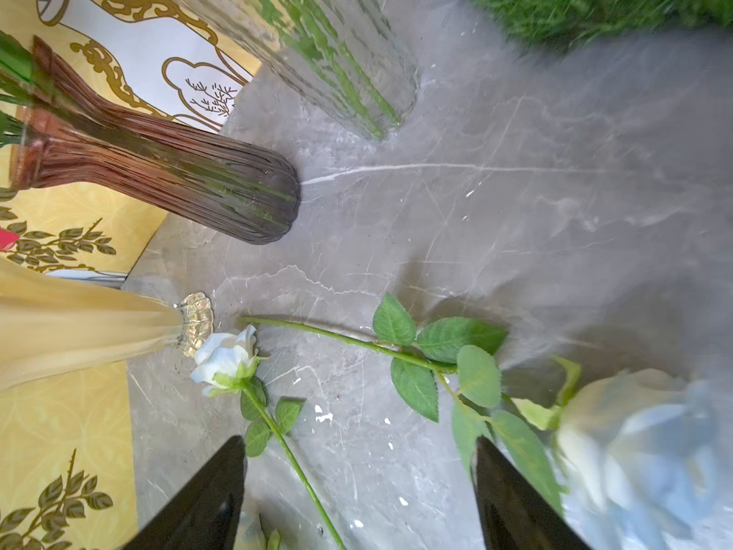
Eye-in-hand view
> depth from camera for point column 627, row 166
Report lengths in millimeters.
Looks like 185 millimeters.
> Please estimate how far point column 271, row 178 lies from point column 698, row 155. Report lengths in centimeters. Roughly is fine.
roughly 31 centimeters
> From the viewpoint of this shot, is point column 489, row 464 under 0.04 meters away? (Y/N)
N
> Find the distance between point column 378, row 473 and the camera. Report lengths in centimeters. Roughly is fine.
About 26 centimeters.
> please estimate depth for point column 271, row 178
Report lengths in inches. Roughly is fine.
Point column 271, row 178 sits about 12 inches away.
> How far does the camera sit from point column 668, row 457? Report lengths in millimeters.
Its depth is about 123 millimeters.
